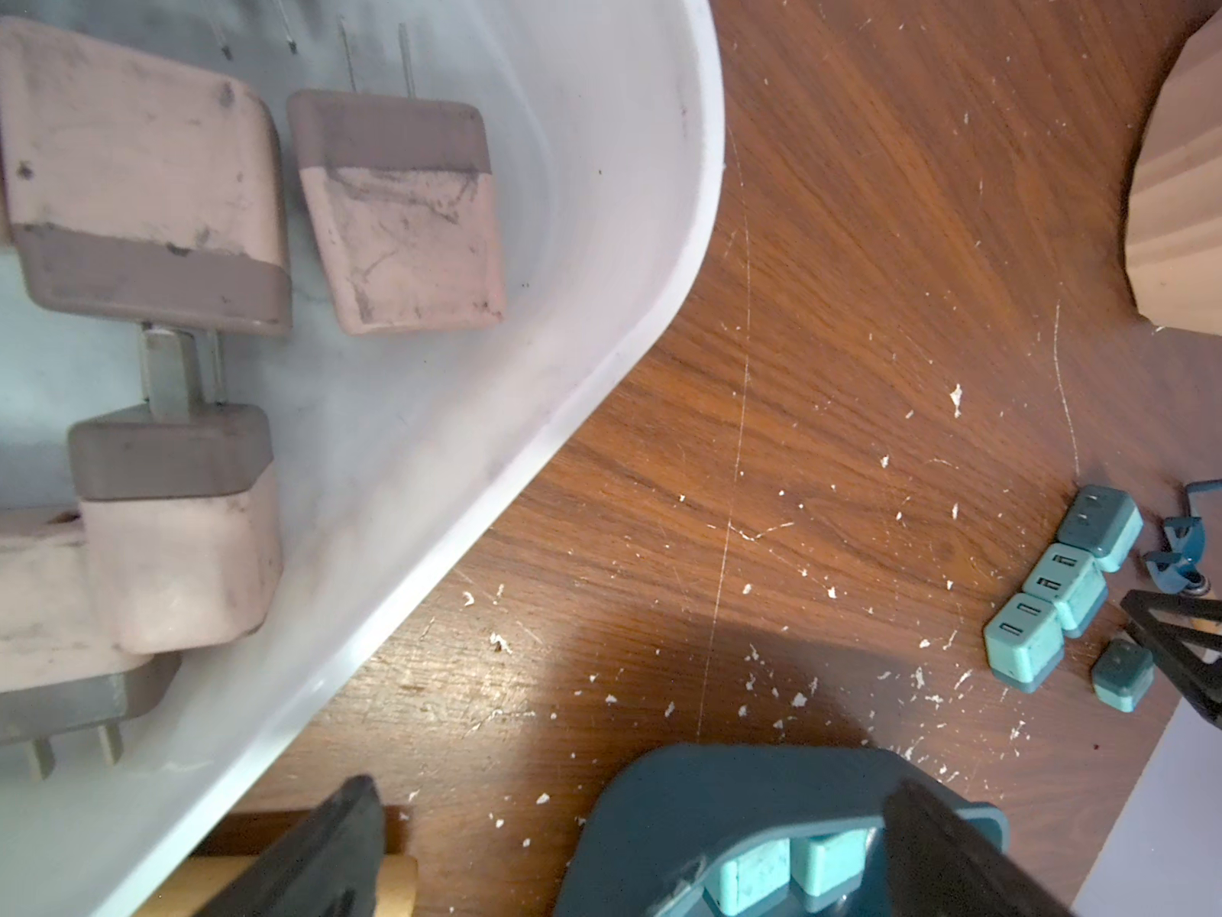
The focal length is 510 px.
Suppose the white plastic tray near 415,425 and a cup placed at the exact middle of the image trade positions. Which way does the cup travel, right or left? Left
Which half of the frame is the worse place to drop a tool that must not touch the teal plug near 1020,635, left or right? Right
